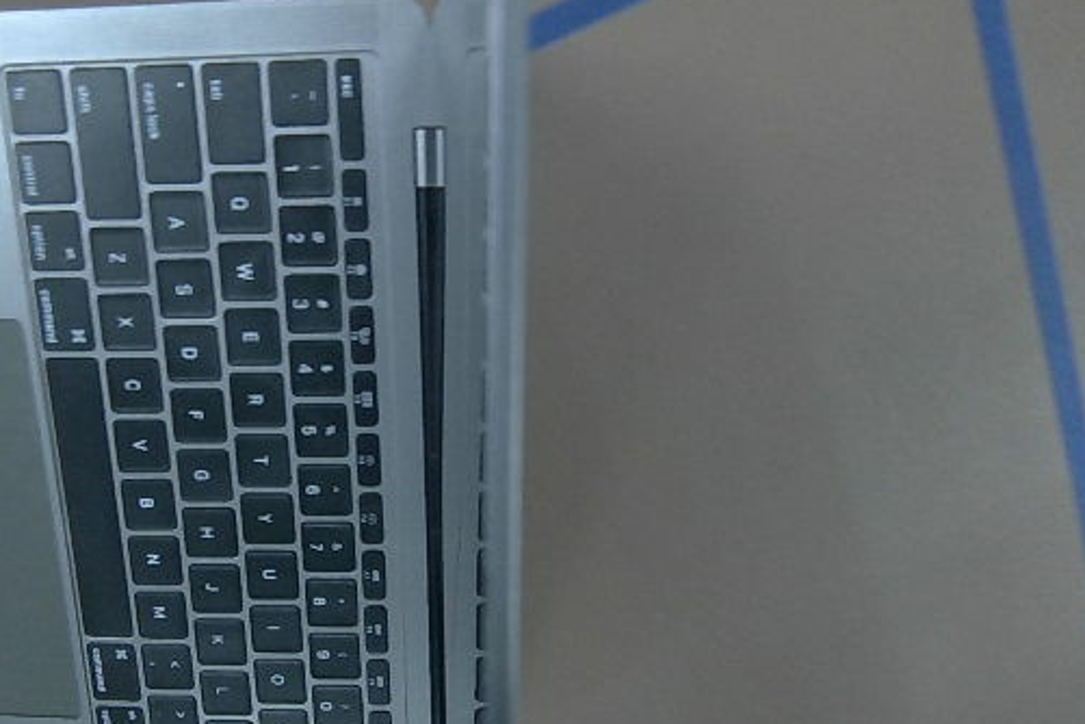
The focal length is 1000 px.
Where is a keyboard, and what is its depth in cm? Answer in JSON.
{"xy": [193, 191], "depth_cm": 25.6}
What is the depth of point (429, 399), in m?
0.266
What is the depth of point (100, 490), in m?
0.287
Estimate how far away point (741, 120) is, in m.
0.312
